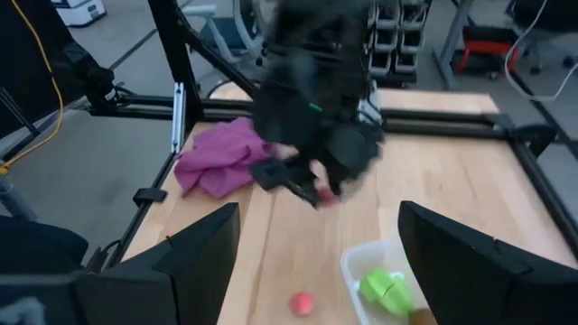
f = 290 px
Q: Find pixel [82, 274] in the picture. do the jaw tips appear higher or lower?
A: higher
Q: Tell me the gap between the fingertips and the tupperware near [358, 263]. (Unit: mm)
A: 387 millimetres
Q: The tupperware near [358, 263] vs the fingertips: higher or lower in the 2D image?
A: lower
